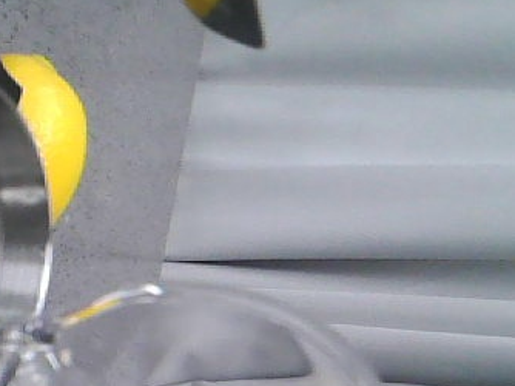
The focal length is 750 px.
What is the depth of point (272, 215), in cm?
67.1
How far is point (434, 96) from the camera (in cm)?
70.8
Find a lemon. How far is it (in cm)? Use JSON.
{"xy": [50, 105], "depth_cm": 30.0}
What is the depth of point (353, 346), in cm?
59.6
